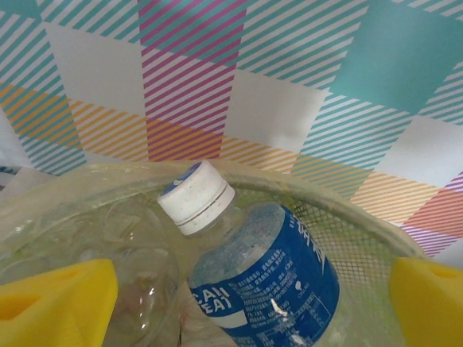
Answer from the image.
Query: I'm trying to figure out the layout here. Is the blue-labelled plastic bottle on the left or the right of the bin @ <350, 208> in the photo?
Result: left
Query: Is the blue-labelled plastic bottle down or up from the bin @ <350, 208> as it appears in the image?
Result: down
